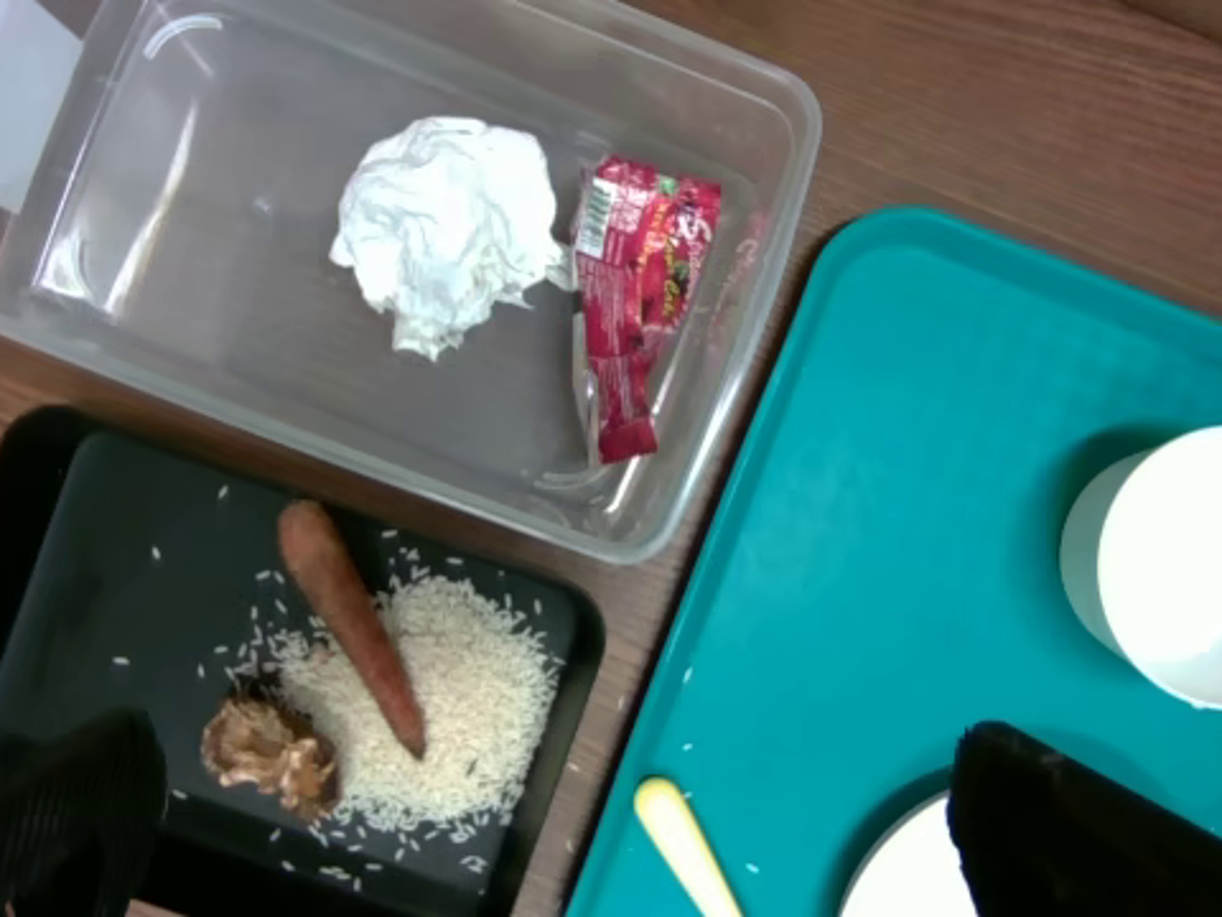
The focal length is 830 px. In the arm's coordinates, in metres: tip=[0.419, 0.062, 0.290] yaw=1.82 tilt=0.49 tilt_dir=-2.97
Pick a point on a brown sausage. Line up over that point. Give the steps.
Brown sausage: at (322, 571)
Going straight down, the gripper lands at: (532, 553)
Gap right in the image ~ -0.091 m
Gap up in the image ~ -0.007 m
Image right, in the arm's axes = (cos(yaw), sin(yaw)) = (cos(1.82), sin(1.82)) = (-0.247, 0.969)
Image up, in the arm's axes = (-sin(yaw), cos(yaw)) = (-0.969, -0.247)
Move = gap right * image right + gap up * image up = -0.091 * (-0.247, 0.969) + (-0.007) * (-0.969, -0.247) = (0.029, -0.086) m
Target = tip + move = (0.419, 0.062) + (0.029, -0.086) = (0.448, -0.024) m
Length of the move = sqrt(0.029**2 + (-0.086)**2) = 0.091 m
Already lined up (within 0.02 m)? 0.091 >= 0.02, so no
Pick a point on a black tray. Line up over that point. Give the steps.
Black tray: at (113, 559)
Going straight down, the gripper lands at: (532, 553)
Gap right in the image ~ -0.195 m
Gap up in the image ~ -0.005 m
Image right, in the arm's axes = (cos(yaw), sin(yaw)) = (cos(1.82), sin(1.82)) = (-0.247, 0.969)
Image up, in the arm's axes = (-sin(yaw), cos(yaw)) = (-0.969, -0.247)
Move = gap right * image right + gap up * image up = -0.195 * (-0.247, 0.969) + (-0.005) * (-0.969, -0.247) = (0.053, -0.188) m
Target = tip + move = (0.419, 0.062) + (0.053, -0.188) = (0.472, -0.126) m
Length of the move = sqrt(0.053**2 + (-0.188)**2) = 0.195 m
Already lined up (within 0.02 m)? 0.195 >= 0.02, so no
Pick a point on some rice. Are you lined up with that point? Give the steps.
Rice: at (474, 661)
Going straight down, the gripper lands at: (532, 553)
Gap right in the image ~ -0.026 m
Gap up in the image ~ -0.049 m
Image right, in the arm's axes = (cos(yaw), sin(yaw)) = (cos(1.82), sin(1.82)) = (-0.247, 0.969)
Image up, in the arm's axes = (-sin(yaw), cos(yaw)) = (-0.969, -0.247)
Move = gap right * image right + gap up * image up = -0.026 * (-0.247, 0.969) + (-0.049) * (-0.969, -0.247) = (0.054, -0.013) m
Target = tip + move = (0.419, 0.062) + (0.054, -0.013) = (0.473, 0.049) m
Length of the move = sqrt(0.054**2 + (-0.013)**2) = 0.056 m
Lined up (within 0.02 m)? 0.056 >= 0.02, so no
